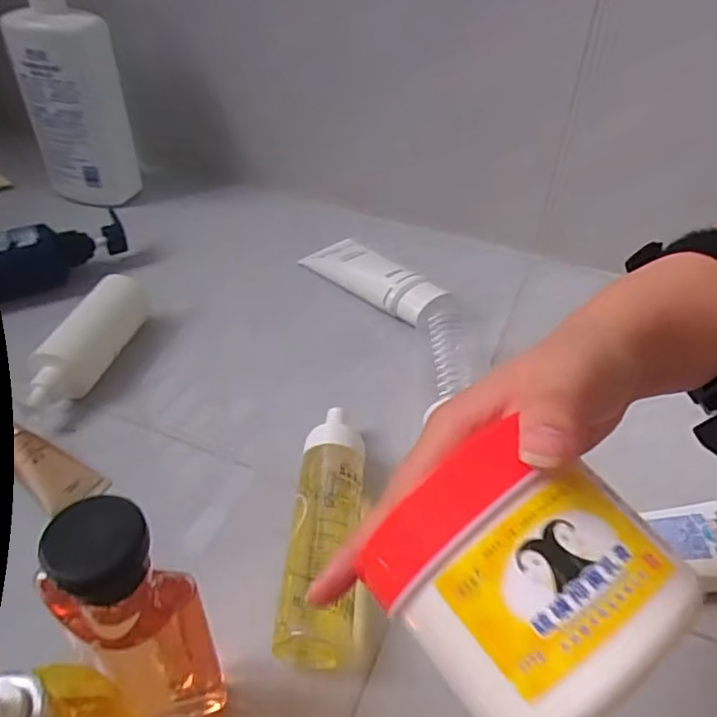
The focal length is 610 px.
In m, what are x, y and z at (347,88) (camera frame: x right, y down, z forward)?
(-0.012, -0.290, 0.653)

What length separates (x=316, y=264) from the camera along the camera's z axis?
26.70 inches

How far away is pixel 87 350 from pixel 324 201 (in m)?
0.397

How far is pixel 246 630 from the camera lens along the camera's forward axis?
38.1cm

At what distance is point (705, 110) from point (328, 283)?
0.412 metres

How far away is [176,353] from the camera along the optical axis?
0.570 m

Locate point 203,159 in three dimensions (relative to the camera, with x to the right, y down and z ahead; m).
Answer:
(-0.203, -0.259, 0.791)

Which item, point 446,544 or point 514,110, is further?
point 514,110

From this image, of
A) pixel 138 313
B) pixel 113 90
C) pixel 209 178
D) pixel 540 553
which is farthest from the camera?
pixel 209 178

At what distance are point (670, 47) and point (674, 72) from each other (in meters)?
0.026

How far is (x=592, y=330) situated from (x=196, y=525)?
324 mm

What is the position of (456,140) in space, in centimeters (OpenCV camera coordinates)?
(11.9, -26.5, 73.7)

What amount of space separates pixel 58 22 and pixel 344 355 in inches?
18.62

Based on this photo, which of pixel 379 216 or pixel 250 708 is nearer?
pixel 250 708

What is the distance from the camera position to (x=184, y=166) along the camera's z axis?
804mm

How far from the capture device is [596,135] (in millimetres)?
627

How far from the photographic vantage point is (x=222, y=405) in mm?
517

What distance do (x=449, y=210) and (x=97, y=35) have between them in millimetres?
437

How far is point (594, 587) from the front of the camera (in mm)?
151

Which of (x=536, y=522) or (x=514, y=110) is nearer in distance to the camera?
(x=536, y=522)

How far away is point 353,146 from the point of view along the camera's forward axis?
74.1 centimetres

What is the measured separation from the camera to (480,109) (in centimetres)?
69.3

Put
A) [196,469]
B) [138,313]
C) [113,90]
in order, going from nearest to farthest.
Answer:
[196,469]
[138,313]
[113,90]
